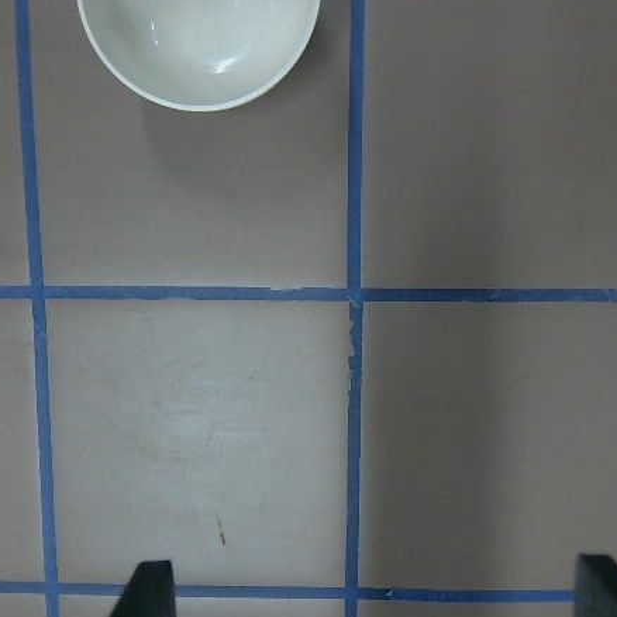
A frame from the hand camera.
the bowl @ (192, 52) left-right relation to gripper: Left
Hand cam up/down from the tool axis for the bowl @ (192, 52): Up
